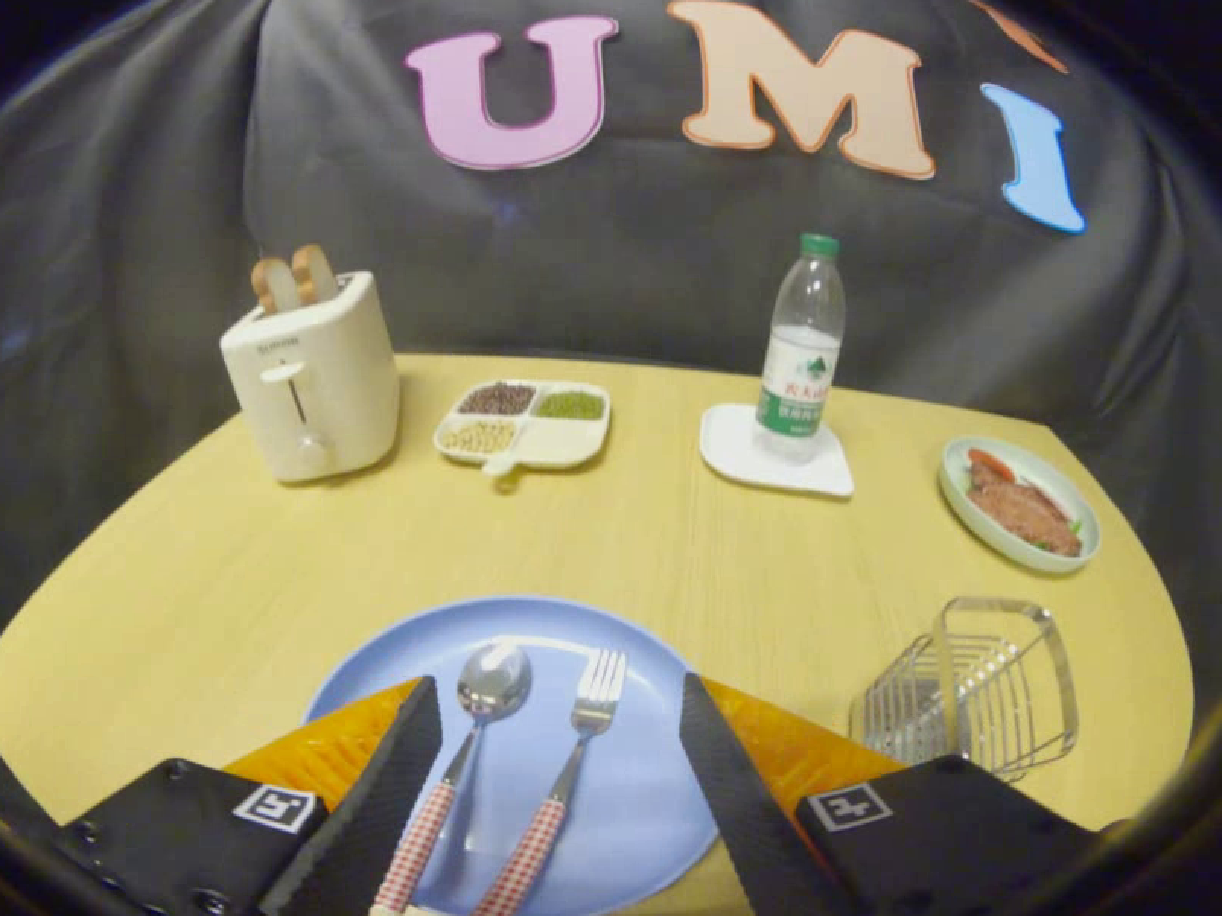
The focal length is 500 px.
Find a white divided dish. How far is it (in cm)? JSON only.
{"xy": [554, 442], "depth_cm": 44.3}
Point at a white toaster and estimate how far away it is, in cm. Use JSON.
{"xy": [311, 358], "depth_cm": 34.6}
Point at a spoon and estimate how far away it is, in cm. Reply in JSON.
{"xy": [493, 680], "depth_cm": 25.1}
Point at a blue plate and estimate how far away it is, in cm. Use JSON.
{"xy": [635, 837], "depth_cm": 17.6}
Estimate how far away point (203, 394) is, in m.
0.677
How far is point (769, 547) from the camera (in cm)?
35.0
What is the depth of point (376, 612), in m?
0.307
